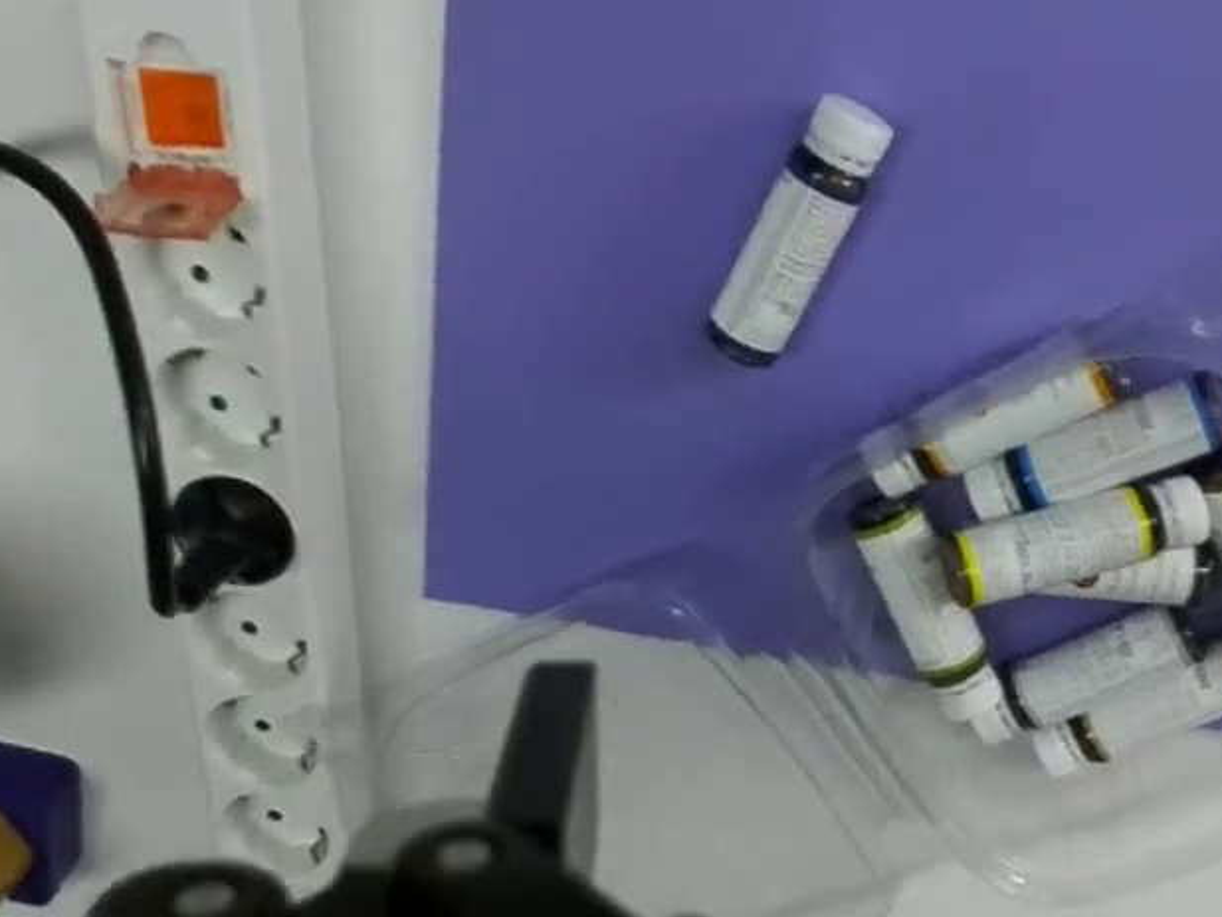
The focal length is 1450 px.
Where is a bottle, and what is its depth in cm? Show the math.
Location: (822, 183)
Edge pixels: (733, 360), (862, 108)
Size in the image = sqrt((862 - 733)^2 + (360 - 108)^2) = 283 px
Real size ≈ 8.2 cm
Depth = focal length * real size / size in the image = 1450 * 8.2 / 283 = 42.0 cm
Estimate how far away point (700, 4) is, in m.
0.406
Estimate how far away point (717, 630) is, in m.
0.511
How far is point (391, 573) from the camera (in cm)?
51.1
